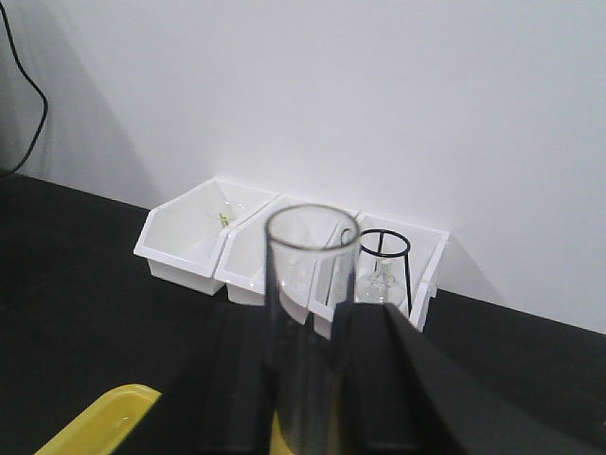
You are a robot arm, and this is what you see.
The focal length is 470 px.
[INFO] depth at the point at (472,193): 75.3 cm
[INFO] distance between the point at (472,193) and the point at (575,316): 25.6 cm
[INFO] the point at (478,152) distance to camera: 72.6 cm
[INFO] depth at the point at (575,316): 75.8 cm
[INFO] z offset the point at (415,227) from the point at (326,352): 71.3 cm
[INFO] the point at (208,45) camera depth: 85.6 cm
[INFO] the point at (208,45) distance from the point at (326,352): 84.7 cm
[INFO] the point at (579,147) depth (from camera): 66.6 cm
